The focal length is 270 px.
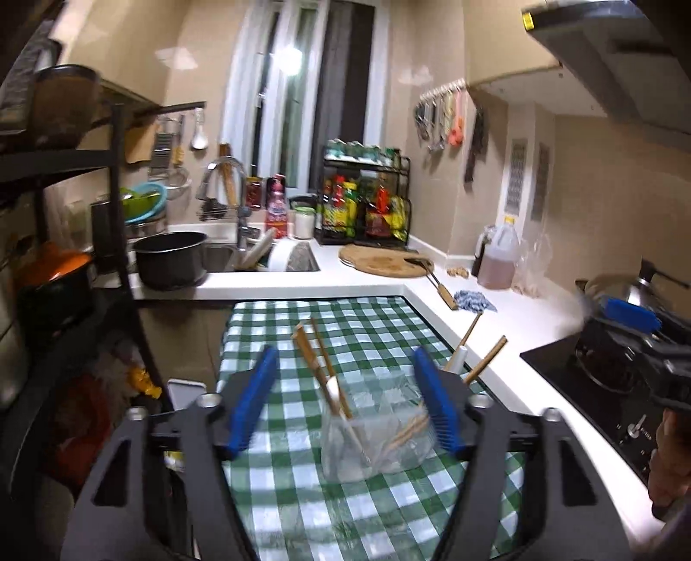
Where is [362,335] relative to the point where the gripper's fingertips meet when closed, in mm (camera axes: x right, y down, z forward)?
(39, 89, 469)

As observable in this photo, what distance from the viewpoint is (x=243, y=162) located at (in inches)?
45.19

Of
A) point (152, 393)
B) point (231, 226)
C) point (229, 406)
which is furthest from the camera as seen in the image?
point (231, 226)

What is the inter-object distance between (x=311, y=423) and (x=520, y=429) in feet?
1.16

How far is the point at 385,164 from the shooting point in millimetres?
1100

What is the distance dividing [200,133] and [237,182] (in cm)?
30.1

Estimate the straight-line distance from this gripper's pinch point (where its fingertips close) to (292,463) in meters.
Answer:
0.27

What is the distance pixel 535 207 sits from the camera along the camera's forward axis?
2.515 feet

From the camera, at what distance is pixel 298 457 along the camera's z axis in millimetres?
298

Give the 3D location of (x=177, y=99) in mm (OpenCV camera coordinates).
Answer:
(-774, -833, 816)

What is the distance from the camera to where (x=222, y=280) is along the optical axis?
2.256 feet

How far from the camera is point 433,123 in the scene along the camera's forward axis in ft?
2.97

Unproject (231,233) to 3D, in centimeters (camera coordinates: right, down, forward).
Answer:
(-50.6, -21.0, 108.3)

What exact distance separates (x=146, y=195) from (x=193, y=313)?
22.09 inches

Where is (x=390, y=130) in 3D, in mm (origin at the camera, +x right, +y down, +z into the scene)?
(218, -740, 1143)

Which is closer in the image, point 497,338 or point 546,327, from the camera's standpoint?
point 497,338

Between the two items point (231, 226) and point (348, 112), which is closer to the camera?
point (231, 226)

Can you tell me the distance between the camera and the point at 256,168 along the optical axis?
45.93 inches

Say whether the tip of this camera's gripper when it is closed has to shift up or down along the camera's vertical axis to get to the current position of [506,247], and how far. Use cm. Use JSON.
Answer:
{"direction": "up", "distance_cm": 14.6}

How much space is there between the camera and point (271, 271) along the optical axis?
2.632ft

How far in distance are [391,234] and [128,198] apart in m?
1.17

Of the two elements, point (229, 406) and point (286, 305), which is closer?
point (229, 406)

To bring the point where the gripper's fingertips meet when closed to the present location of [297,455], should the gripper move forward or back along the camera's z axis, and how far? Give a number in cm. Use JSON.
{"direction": "forward", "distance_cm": 17.2}

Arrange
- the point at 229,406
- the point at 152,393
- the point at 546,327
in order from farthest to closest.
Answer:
the point at 152,393 > the point at 546,327 > the point at 229,406

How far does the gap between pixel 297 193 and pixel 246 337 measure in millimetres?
889

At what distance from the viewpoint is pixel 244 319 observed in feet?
1.99

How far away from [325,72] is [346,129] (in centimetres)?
33.8
